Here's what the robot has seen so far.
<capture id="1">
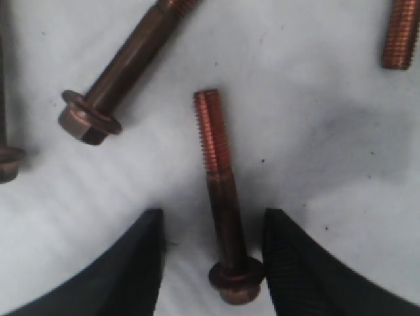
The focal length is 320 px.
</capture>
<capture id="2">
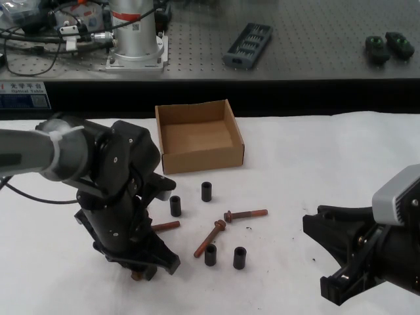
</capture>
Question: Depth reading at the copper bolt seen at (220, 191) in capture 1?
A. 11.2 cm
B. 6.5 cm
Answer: A

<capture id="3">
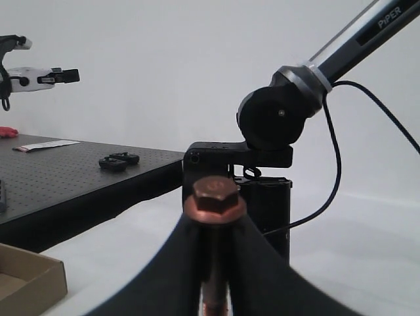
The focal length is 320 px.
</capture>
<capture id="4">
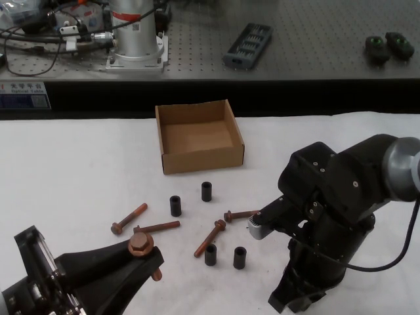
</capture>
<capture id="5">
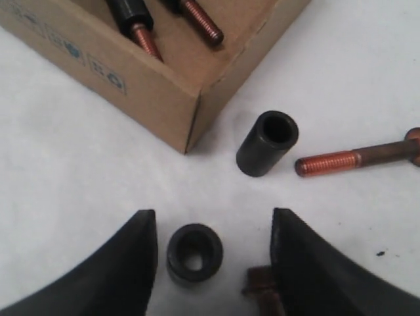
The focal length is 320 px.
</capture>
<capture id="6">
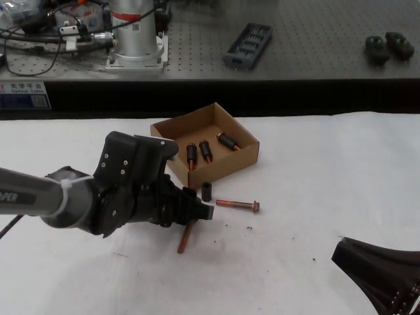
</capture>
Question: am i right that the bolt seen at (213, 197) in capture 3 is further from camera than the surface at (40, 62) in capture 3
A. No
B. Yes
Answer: A

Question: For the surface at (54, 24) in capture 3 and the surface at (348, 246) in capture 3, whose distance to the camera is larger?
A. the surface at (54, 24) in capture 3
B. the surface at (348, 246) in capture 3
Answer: A

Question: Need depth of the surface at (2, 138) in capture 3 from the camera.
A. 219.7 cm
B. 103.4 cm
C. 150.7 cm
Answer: C

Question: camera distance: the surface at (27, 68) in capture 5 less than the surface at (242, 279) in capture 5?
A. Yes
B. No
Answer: B

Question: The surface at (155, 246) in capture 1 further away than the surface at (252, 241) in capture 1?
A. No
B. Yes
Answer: A

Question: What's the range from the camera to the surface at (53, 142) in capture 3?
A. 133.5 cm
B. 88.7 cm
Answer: A

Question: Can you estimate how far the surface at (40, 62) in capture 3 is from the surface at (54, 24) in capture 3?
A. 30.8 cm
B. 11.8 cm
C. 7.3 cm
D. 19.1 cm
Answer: D

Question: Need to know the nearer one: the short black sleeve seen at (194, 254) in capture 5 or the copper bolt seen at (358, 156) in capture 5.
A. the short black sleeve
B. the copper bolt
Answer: A

